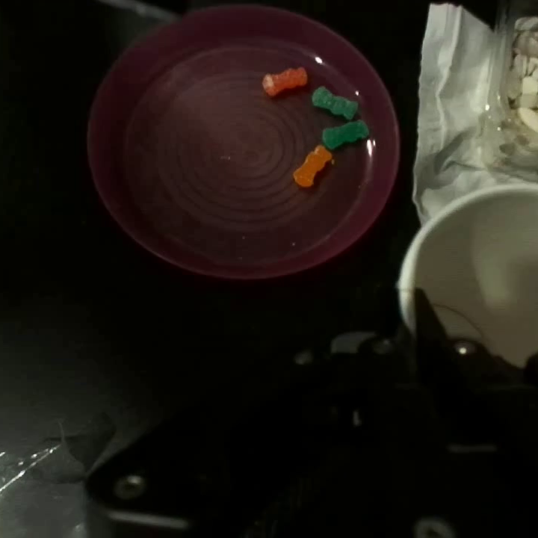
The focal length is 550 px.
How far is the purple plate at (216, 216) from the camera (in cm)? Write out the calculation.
True size ≈ 18.7 cm
Edges: (87, 148), (400, 136)
Apparent size = √((400 − 87)² + (148 − 136)²) = 313 px
Distance from the camera = focal length × true size ÷ apparent size = 550 × 18.7 ÷ 313 = 32.9 cm
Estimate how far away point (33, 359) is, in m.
0.300
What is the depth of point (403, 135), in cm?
35.6
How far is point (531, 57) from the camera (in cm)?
35.1
